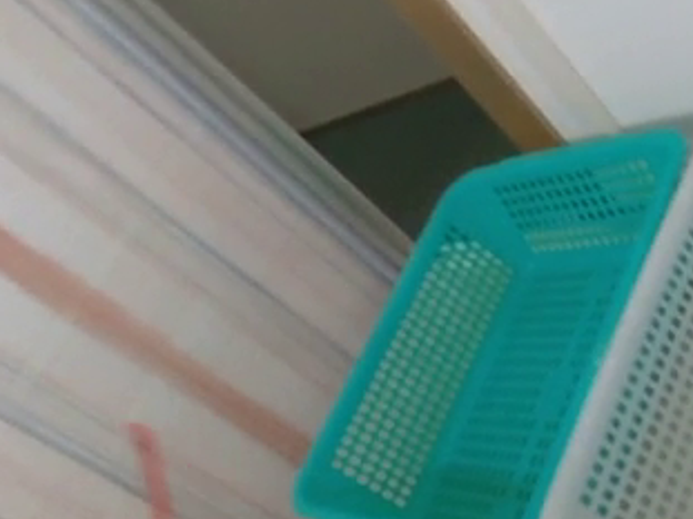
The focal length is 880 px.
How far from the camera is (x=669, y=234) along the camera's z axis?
0.570 metres

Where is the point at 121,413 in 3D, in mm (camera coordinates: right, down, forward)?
(-207, 143, 828)

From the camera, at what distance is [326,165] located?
96.5 centimetres

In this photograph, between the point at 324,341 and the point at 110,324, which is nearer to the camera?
the point at 110,324

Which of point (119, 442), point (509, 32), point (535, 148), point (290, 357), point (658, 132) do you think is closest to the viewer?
point (658, 132)

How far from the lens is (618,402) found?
0.526 metres

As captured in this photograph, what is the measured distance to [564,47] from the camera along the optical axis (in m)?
0.760

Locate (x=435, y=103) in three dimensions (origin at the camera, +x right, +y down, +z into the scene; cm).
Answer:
(33.0, -56.5, 322.6)

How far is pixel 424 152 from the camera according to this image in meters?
3.034

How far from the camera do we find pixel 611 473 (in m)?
0.513

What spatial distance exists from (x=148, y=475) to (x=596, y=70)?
1.817ft

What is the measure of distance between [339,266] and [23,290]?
0.338 meters

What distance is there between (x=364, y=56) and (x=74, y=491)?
2520 millimetres

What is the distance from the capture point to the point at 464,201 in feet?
2.659

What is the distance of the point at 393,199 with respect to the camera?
2997 millimetres

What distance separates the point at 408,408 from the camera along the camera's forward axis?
2.491 feet

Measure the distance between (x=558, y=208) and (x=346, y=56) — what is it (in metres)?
2.502

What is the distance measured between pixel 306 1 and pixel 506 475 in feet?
8.299

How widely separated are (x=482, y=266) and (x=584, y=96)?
18.1cm

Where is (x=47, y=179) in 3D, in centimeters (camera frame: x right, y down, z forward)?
(-26.3, -7.0, 81.5)

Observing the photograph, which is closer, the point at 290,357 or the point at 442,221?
the point at 442,221

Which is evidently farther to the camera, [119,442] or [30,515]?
[119,442]

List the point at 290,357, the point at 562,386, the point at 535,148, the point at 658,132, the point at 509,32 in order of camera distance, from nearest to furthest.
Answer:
1. the point at 658,132
2. the point at 562,386
3. the point at 509,32
4. the point at 535,148
5. the point at 290,357
